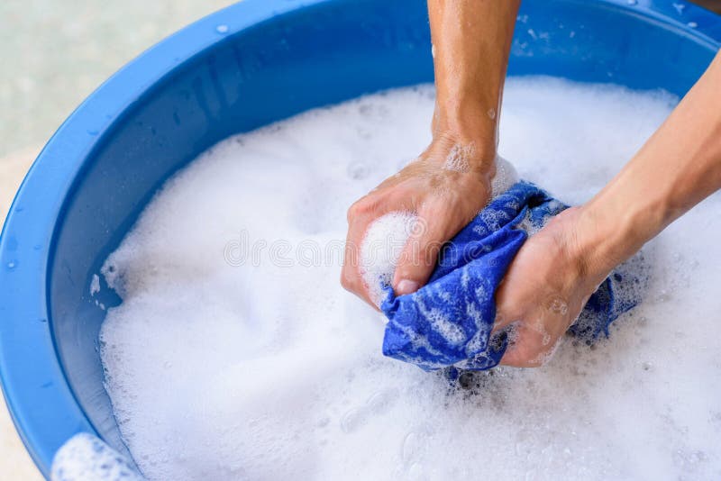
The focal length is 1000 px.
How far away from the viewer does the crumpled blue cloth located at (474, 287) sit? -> It's 31.0 in away.
